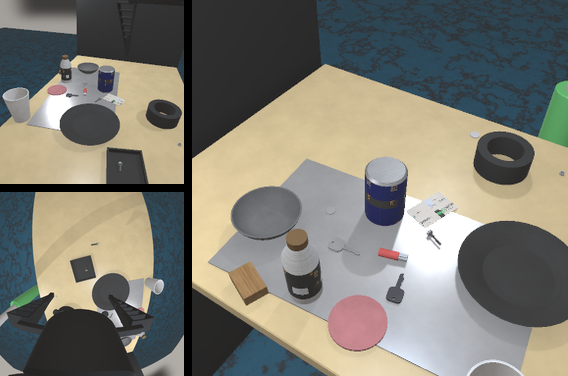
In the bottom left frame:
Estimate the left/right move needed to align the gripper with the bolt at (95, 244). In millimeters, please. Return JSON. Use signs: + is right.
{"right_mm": 62}
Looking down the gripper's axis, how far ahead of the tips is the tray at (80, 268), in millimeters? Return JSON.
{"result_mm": 303}
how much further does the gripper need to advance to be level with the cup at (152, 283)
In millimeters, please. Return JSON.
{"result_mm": 227}
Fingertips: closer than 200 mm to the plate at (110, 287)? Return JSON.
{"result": false}
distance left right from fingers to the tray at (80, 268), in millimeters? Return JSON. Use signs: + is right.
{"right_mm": -5}
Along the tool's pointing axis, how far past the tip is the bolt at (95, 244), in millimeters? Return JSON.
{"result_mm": 295}
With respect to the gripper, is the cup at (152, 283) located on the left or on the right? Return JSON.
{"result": "right"}
